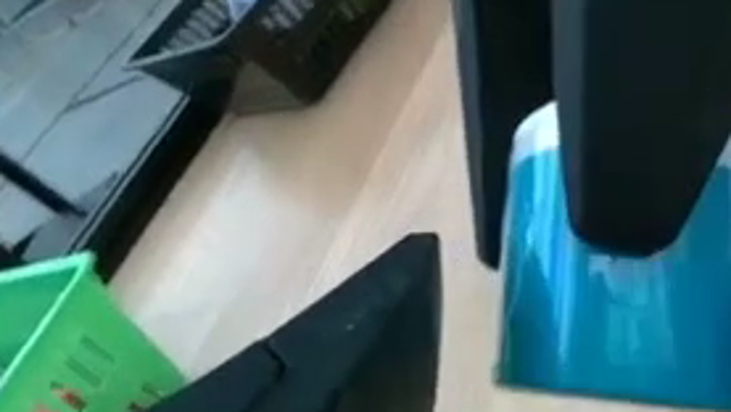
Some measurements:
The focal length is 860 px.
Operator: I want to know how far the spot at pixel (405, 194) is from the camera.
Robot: approx. 284 mm
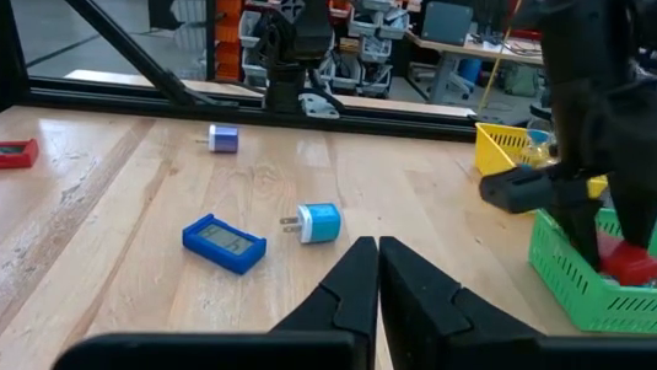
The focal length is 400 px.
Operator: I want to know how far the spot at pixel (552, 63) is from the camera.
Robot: approx. 288 mm
